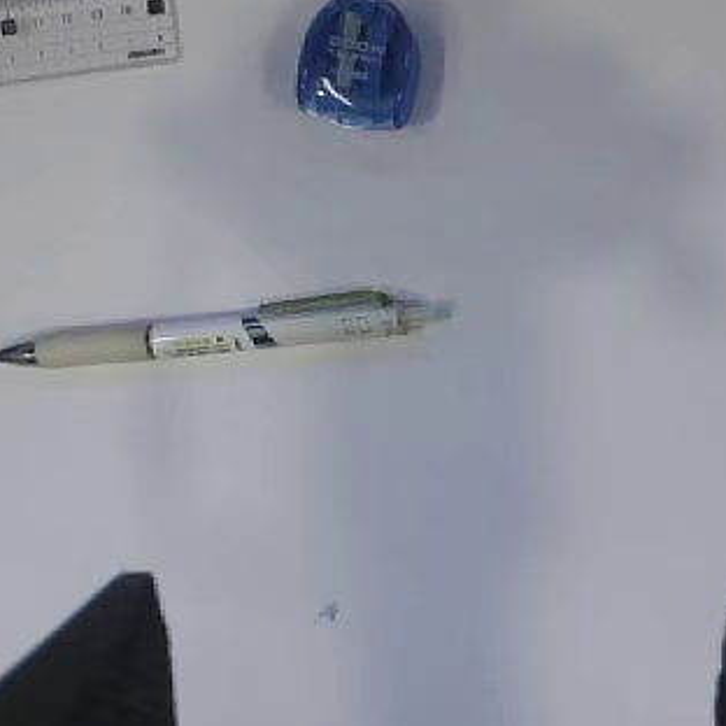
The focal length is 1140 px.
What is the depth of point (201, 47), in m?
0.38
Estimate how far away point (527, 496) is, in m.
0.36
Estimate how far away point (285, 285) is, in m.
0.38
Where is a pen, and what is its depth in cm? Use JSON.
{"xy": [364, 312], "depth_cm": 36.2}
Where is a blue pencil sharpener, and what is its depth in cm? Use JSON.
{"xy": [359, 57], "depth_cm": 35.4}
